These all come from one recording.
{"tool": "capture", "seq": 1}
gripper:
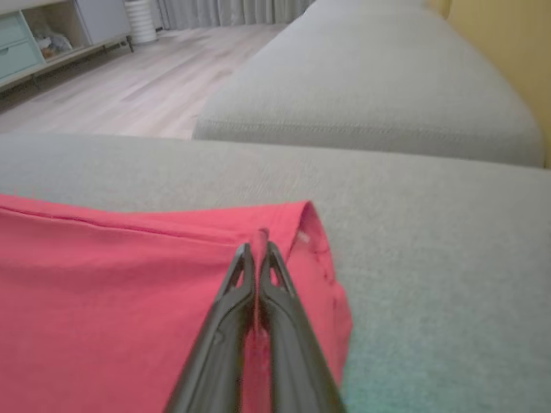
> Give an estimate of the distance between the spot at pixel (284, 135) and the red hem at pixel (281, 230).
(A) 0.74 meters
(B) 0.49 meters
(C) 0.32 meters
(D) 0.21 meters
C
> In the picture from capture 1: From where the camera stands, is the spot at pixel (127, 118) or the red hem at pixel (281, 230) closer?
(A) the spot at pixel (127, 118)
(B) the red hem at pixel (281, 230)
B
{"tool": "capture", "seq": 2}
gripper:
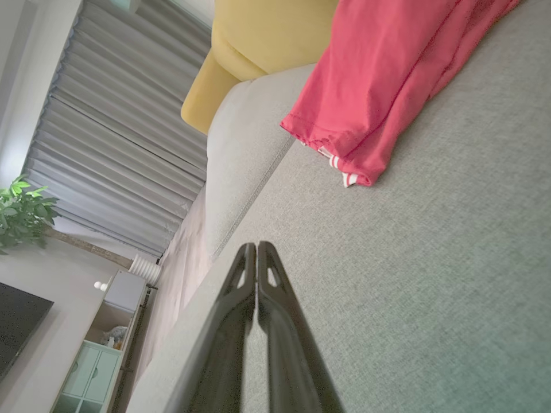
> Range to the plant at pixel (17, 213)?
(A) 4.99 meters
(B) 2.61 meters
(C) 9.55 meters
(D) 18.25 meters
B
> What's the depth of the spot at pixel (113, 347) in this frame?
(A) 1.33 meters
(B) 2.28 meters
B
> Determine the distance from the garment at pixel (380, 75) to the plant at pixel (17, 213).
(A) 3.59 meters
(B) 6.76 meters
A
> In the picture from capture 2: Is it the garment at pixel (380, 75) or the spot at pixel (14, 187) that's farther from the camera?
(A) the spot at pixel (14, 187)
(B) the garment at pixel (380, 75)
A
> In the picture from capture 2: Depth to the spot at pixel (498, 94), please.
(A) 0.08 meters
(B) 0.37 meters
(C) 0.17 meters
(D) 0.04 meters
C
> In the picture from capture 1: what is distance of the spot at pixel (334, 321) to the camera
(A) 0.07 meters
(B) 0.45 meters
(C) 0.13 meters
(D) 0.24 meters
C
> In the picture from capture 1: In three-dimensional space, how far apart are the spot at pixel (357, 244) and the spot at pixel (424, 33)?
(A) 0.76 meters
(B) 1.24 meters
A
